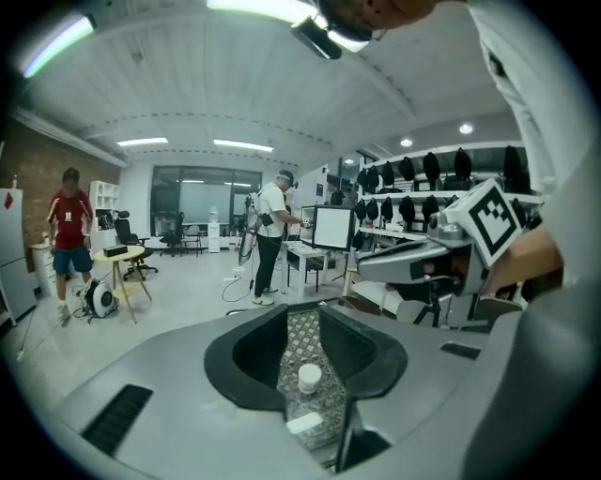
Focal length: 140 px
### Could you estimate how far the table at (305,337) is from the camera? Tell me briefly.
About 1.6 ft.

### How much distance separates the camera from the surface at (188,142)? Answer in a sentence.
The surface at (188,142) sits about 8.4 ft away.

### Which of the surface at (334,243) or the surface at (364,190) is the shorter distance from the camera? Answer in a sentence.
The surface at (334,243) is nearer.

### For this image, is the camera closer to the surface at (386,197) or not, when compared with the surface at (241,130)?
Yes

### Is the camera more than 10 ft away from the surface at (314,234)?
No

### Can you tell how far the surface at (219,314) is from the camera? Tell me briefly.
Around 4.5 ft.

### Please compute the straight-line distance between the surface at (219,314) and the table at (305,337). Tell me briefly.
Around 4.6 ft.

